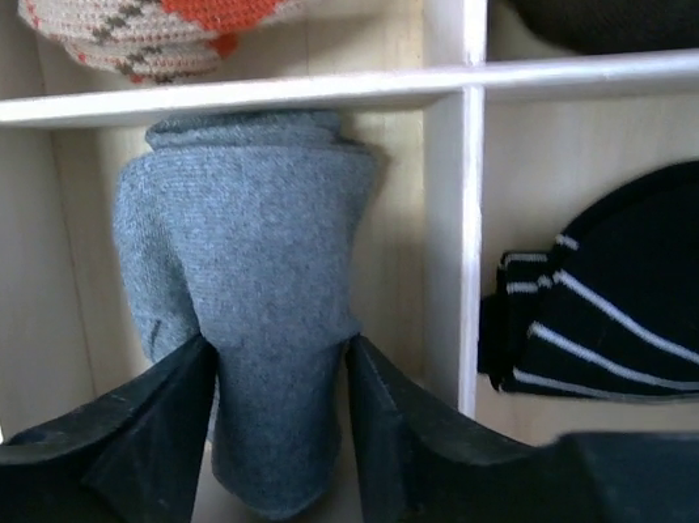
Which side of the gripper jaws is the brown argyle sock at (159,11) on in the image, right or left?
Answer:
left
Is the plain grey sock at (250,272) located at a straight-line distance of at most 2 in from the gripper's fingertips? (yes/no)
Answer:
yes
Up or down in the image: which way must the plain grey sock at (250,272) move to reach the brown argyle sock at (159,11)?
Answer:
up
